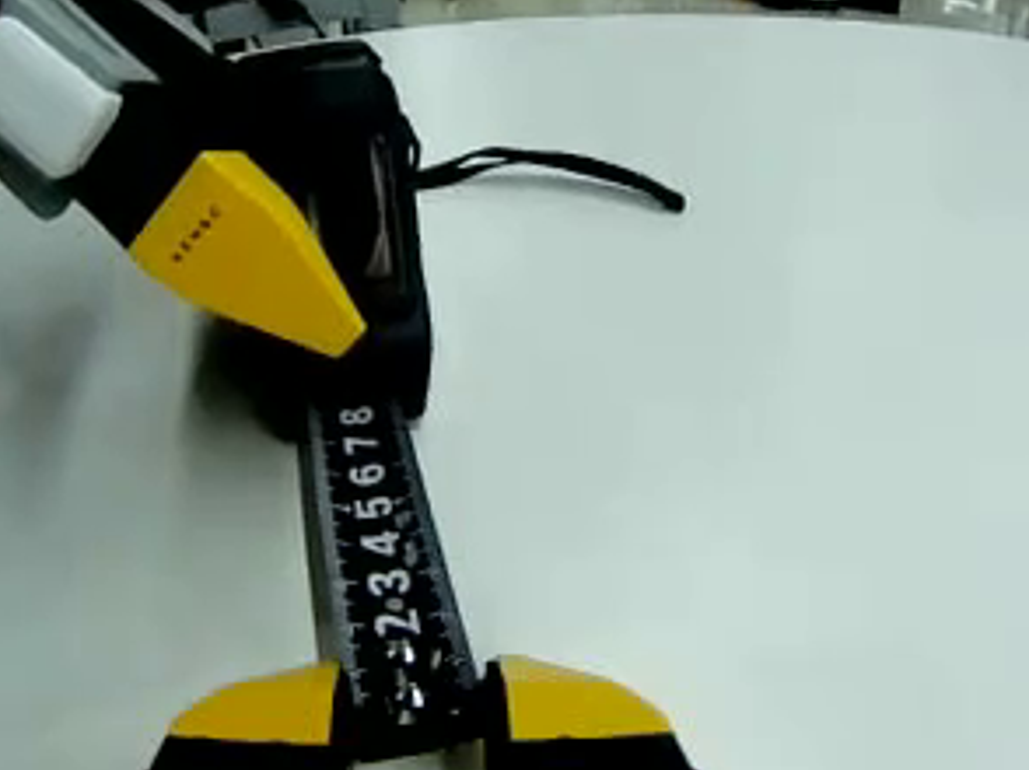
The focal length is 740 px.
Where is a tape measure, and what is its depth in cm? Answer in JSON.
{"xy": [390, 614], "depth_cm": 12.6}
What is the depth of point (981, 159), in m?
0.321
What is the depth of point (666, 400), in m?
0.190
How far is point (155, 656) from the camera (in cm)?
13.4
